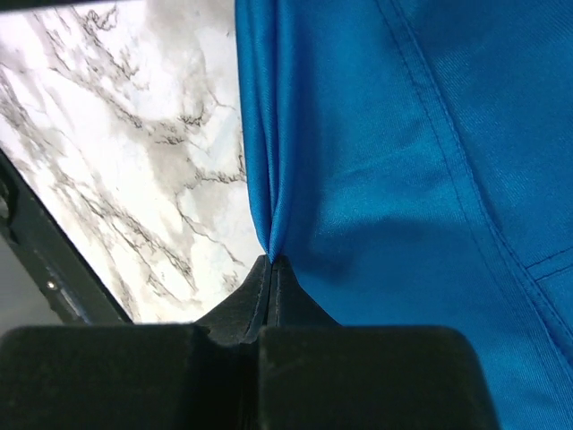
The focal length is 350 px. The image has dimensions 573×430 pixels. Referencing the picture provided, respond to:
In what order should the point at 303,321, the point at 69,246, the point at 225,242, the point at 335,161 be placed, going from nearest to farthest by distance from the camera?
the point at 303,321, the point at 335,161, the point at 225,242, the point at 69,246

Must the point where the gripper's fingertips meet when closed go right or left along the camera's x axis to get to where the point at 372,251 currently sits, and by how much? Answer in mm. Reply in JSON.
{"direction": "right", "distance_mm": 39}

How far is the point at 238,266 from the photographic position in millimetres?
200

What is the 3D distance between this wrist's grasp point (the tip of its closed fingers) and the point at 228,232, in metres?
0.054

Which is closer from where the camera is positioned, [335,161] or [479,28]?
[479,28]

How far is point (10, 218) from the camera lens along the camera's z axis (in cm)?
38.1

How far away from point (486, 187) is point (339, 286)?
71 mm

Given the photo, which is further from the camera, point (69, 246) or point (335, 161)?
point (69, 246)

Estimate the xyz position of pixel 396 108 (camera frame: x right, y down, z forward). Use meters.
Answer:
(0.036, -0.037, 0.119)

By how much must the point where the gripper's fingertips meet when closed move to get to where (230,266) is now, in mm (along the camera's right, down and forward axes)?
(-28, 9, 54)

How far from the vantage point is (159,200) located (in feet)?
0.727

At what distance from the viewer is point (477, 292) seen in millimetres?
124

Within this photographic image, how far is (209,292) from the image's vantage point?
223 mm

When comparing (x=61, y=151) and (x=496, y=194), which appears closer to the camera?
(x=496, y=194)

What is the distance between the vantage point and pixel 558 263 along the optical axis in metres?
0.109

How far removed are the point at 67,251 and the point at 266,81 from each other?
30.3 centimetres

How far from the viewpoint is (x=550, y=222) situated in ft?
0.347

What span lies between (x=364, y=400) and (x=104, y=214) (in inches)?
11.11

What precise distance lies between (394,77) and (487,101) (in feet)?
0.097

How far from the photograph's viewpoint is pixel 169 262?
0.238m

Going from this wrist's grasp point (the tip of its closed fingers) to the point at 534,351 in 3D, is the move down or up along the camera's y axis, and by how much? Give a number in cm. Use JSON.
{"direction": "down", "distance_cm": 2.7}

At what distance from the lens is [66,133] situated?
260 millimetres

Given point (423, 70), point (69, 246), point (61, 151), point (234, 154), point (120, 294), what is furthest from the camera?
point (69, 246)

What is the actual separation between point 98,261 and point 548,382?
313 millimetres

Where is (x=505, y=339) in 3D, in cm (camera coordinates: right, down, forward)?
(7.7, 4.4, 12.4)

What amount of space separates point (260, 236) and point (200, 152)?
0.226 ft

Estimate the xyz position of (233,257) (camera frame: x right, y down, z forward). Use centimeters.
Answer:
(-3.2, 2.3, 19.9)
